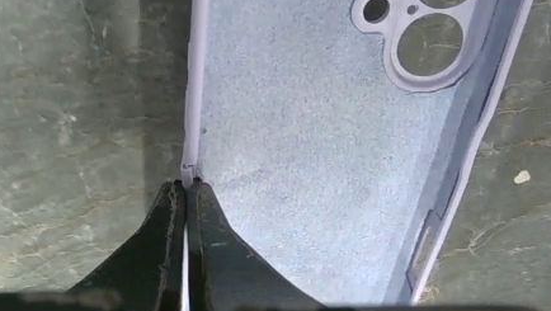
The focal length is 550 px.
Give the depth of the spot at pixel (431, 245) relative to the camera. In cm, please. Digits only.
19.3
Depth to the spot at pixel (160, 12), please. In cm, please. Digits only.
14.5
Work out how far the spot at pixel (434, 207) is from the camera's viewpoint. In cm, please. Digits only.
18.8
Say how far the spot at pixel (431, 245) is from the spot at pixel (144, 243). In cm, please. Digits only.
12.1
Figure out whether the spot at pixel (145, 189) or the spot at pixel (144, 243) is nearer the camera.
spot at pixel (144, 243)
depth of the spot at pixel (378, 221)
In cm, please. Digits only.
18.7
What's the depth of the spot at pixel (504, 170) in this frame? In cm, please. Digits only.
22.5
